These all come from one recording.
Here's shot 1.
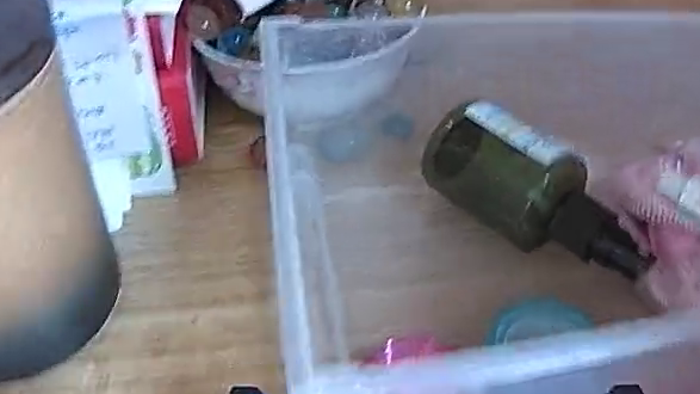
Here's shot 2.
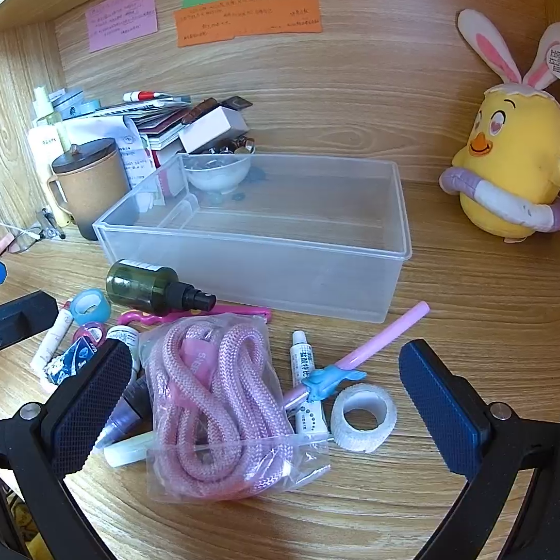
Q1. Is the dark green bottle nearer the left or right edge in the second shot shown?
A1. left

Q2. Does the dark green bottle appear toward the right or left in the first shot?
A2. right

